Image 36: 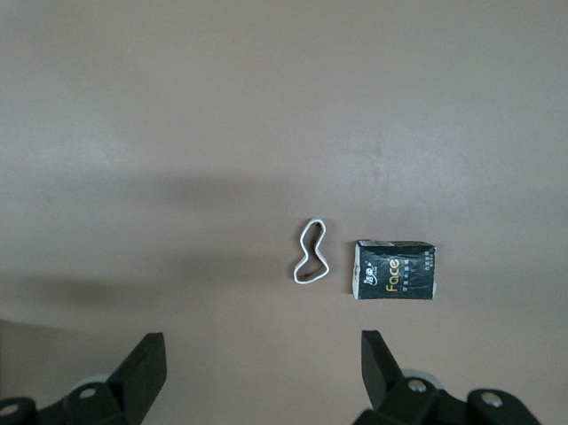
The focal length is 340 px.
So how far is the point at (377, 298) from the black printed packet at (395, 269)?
about 3.3cm
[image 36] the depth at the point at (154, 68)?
about 33.4cm
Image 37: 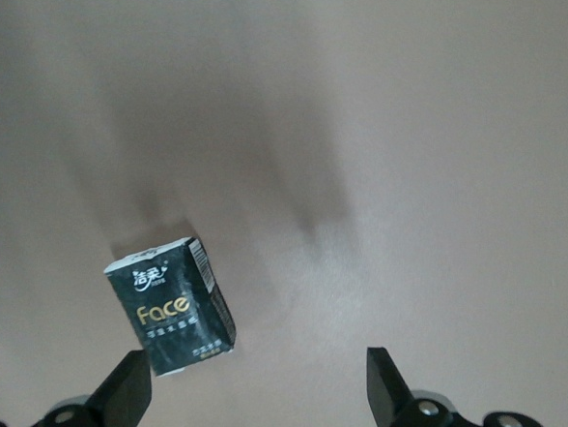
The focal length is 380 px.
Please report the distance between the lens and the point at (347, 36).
about 21.9cm
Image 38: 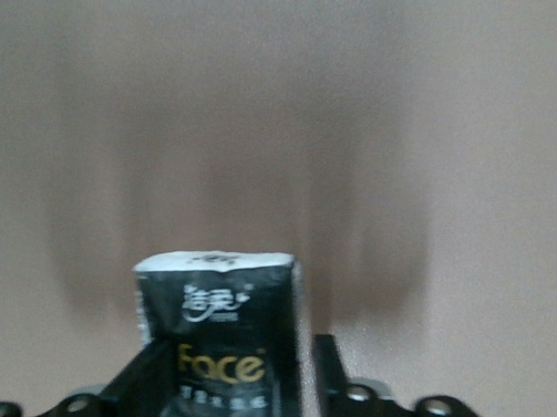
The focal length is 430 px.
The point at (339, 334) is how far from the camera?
about 15.9cm
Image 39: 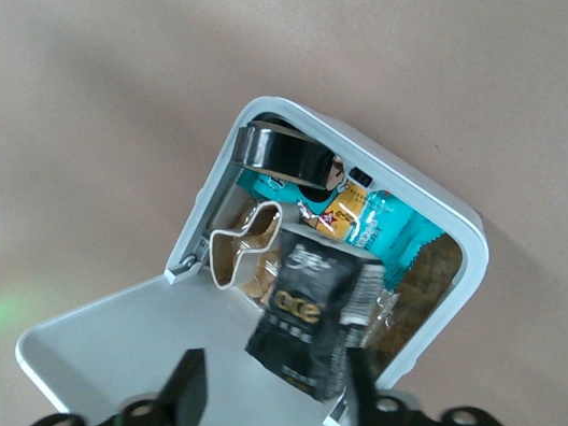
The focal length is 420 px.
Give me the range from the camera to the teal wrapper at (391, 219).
about 21.9cm
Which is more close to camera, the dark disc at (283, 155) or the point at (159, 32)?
the dark disc at (283, 155)
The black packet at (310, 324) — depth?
about 19.6cm
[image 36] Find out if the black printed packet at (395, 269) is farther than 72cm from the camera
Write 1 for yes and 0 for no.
0
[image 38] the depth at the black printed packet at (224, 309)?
about 12.8cm
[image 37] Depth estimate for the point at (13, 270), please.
about 23.4cm
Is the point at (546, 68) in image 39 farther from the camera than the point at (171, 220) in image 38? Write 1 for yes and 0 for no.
1
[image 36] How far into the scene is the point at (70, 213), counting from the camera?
about 35.0cm
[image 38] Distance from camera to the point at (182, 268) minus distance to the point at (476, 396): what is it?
about -2.9cm
